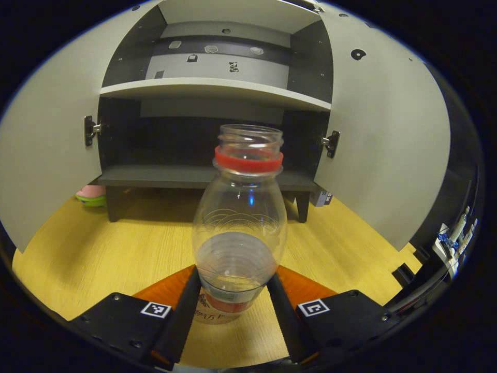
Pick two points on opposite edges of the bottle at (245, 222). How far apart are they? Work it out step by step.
True size ≈ 5.6 cm
Opposite edges: (193, 222), (286, 222)
Apparent size = 286 - 193 = 93 px
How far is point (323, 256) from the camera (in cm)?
28.7
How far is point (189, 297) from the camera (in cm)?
8.9
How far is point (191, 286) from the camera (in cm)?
10.0
